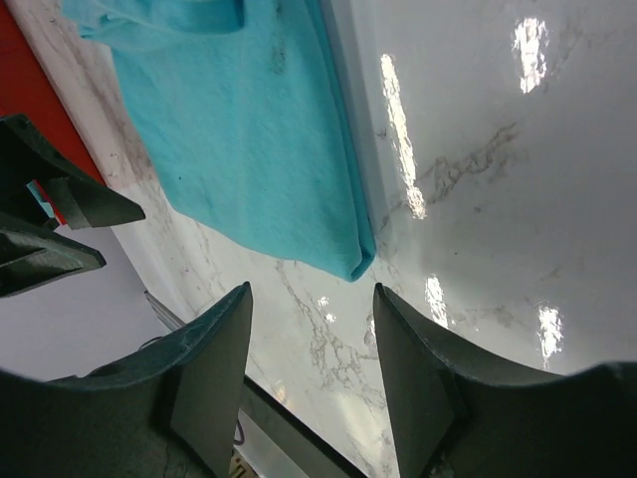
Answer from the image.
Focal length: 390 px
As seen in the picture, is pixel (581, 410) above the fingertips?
no
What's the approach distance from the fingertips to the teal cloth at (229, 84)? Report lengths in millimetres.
approx. 75 mm
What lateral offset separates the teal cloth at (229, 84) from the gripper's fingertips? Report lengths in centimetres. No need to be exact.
left by 3 cm
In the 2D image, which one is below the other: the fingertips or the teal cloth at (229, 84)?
the fingertips
